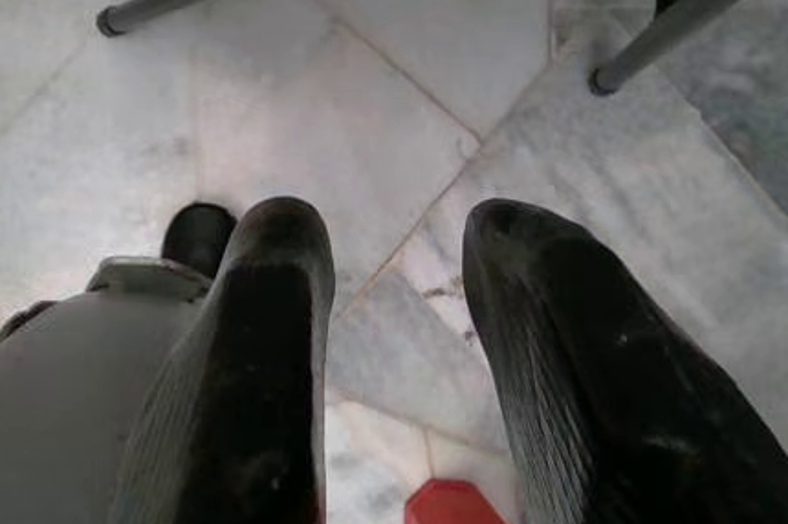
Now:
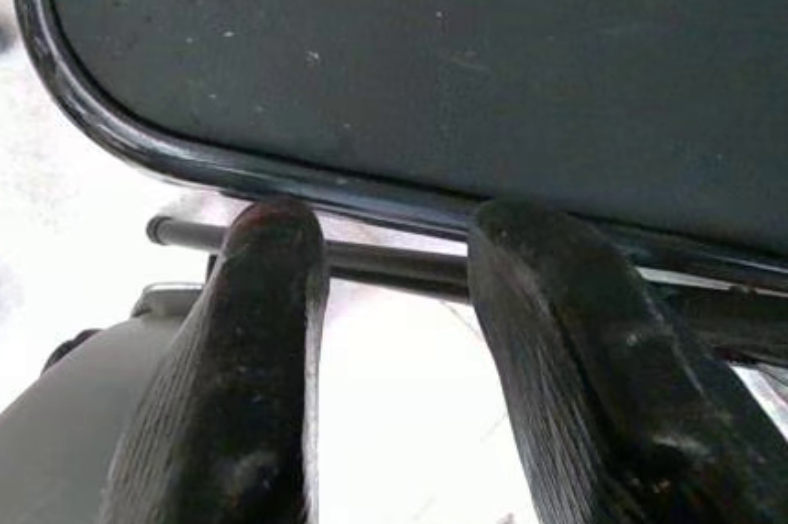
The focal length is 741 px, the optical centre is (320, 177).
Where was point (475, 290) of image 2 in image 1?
on the gripper
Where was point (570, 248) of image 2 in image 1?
on the gripper
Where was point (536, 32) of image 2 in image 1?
out of view
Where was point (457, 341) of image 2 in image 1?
[406, 100]
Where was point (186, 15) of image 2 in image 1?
out of view
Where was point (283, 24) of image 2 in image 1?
out of view
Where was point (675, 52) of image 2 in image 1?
out of view
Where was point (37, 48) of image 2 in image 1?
out of view
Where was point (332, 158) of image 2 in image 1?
out of view
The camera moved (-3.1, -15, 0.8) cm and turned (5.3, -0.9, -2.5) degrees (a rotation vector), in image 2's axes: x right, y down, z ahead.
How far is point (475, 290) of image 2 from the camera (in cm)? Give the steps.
Same point in image 1: it moves with the camera, so can't triangulate
Estimated depth: about 9.9 cm
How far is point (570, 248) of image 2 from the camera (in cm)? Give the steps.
Same point in image 1: it moves with the camera, so can't triangulate
Estimated depth: about 7.8 cm
